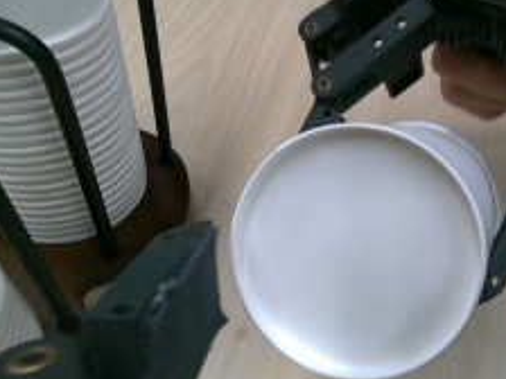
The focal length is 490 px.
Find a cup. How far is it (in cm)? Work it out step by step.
Location: (367, 215)
Opposite edges: (231, 251), (489, 251)
Size in pixels = 489 - 231 = 258 px
True size ≈ 5.6 cm
Distance from the camera = focal length · true size / size in pixels = 490 · 5.6 / 258 = 10.6 cm
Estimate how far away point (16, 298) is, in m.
0.17
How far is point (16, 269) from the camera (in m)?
0.21
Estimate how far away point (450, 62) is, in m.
0.20
